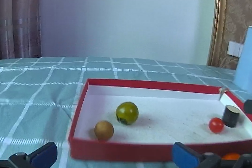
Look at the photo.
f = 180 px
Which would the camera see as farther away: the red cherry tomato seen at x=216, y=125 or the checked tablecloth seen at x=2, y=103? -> The checked tablecloth
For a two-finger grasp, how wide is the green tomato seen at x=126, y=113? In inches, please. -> ~1.4in
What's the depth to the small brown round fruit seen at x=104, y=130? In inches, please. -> ~8.9in
